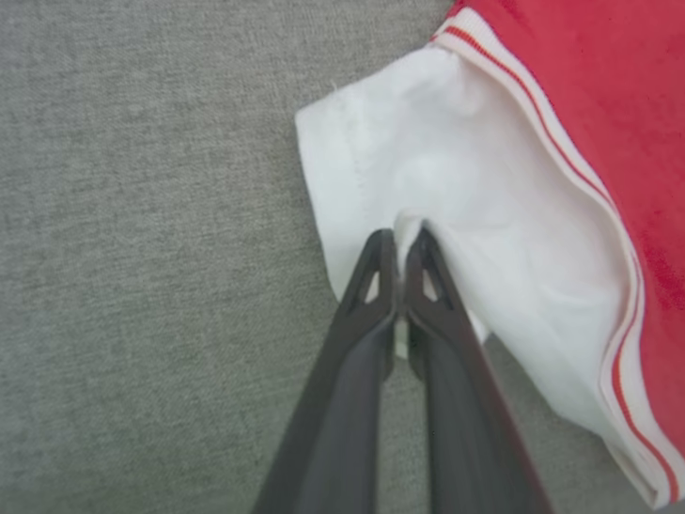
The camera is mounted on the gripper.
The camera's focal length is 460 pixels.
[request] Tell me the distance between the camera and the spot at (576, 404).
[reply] 135 millimetres
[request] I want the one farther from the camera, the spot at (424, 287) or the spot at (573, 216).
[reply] The spot at (573, 216)
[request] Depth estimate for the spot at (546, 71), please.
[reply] 139 millimetres
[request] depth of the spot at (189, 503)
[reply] 125 millimetres
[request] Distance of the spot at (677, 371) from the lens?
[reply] 144 millimetres
